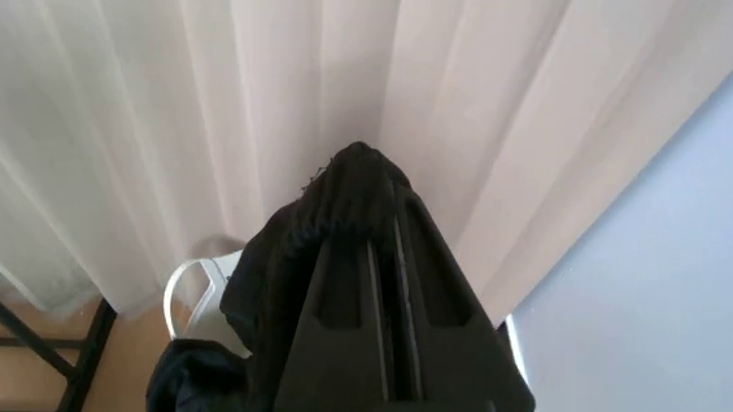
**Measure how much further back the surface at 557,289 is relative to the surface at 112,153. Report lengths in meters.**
Around 0.161 metres, I think.

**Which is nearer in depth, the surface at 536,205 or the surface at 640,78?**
The surface at 640,78, by the look of it.

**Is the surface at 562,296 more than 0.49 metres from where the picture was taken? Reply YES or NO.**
YES.

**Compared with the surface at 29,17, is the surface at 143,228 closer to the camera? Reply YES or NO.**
NO.

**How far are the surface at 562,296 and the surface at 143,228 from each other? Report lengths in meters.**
Around 0.862 metres, point to point.

